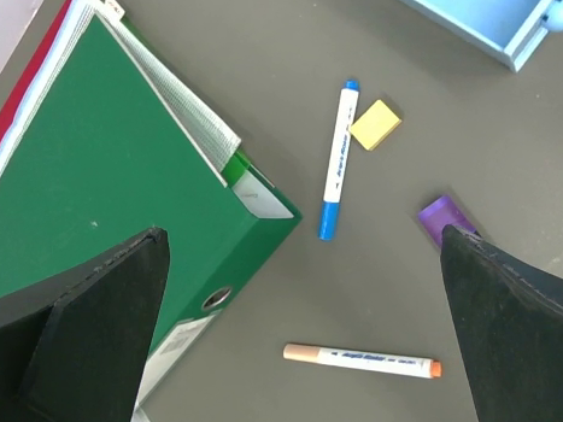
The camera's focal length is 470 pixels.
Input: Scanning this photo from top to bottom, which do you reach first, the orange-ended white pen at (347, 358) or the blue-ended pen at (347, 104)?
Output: The blue-ended pen
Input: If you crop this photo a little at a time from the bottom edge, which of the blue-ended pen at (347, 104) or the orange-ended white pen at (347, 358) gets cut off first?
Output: The orange-ended white pen
